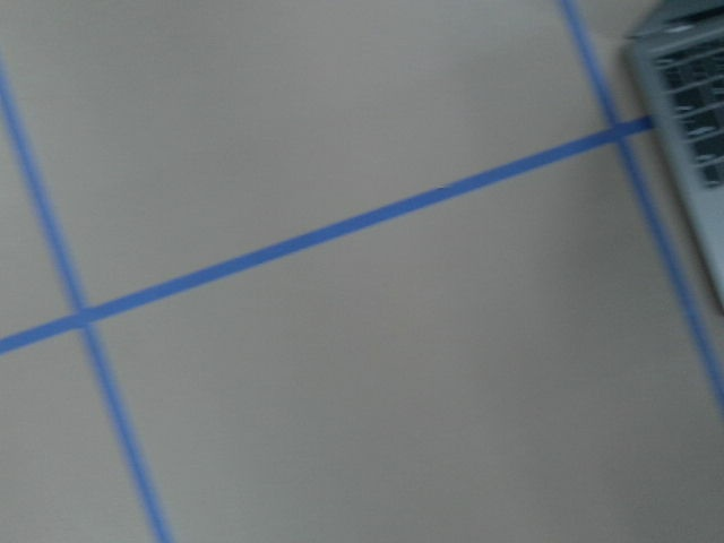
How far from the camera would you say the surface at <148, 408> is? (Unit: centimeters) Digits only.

35.8

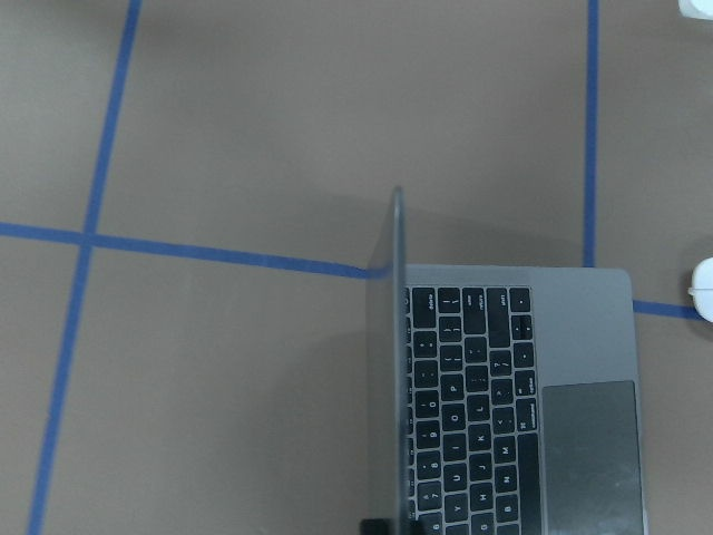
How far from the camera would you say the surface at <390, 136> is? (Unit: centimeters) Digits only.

42.7

